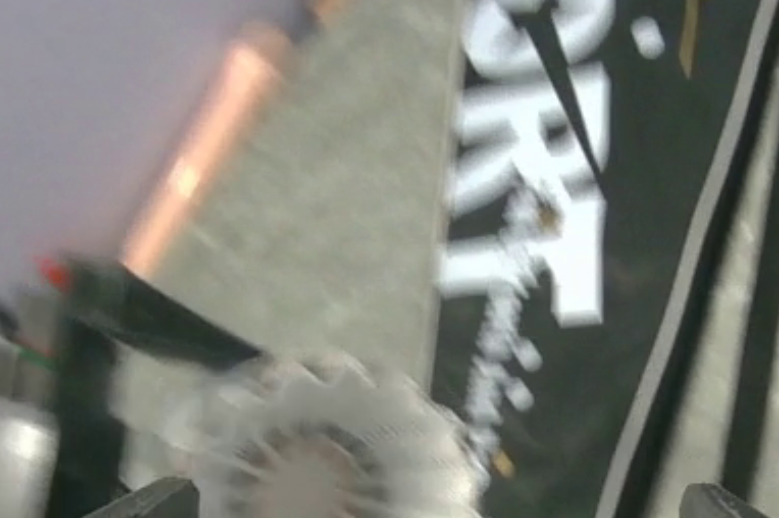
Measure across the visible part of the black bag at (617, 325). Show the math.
Real size: about 19.2 cm
Endpoints: (442, 301), (774, 347)
Size in pixels = sqrt((774 - 442)^2 + (347 - 301)^2) = 335 px
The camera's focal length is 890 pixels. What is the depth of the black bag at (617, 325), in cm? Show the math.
Distance = focal length * real size / size in pixels = 890 * 19.2 / 335 = 51.0 cm
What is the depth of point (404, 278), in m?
0.572
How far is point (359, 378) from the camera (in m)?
0.182
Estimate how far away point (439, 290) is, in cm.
54.0
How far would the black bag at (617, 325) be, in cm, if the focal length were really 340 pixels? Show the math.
Distance = focal length * real size / size in pixels = 340 * 19.2 / 335 = 19.5 cm
